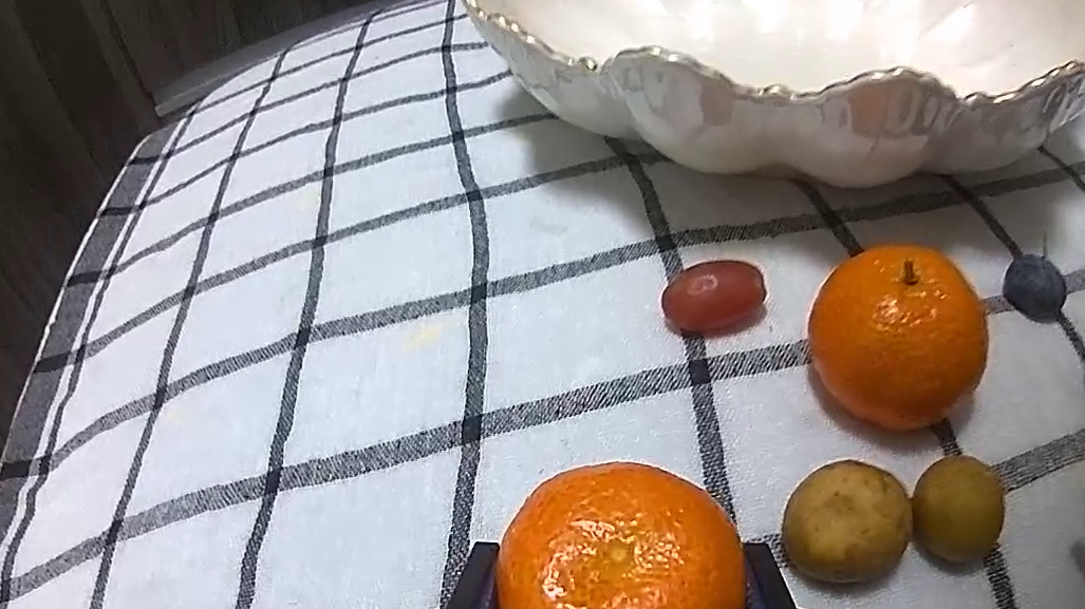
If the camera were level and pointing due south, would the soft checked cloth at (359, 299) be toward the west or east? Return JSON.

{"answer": "east"}

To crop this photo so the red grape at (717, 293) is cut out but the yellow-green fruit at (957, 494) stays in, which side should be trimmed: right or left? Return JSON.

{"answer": "left"}

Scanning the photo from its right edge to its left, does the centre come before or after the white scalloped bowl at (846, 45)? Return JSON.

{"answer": "after"}

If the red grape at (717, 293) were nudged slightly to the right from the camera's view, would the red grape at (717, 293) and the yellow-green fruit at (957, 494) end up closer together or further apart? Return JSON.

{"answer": "closer together"}

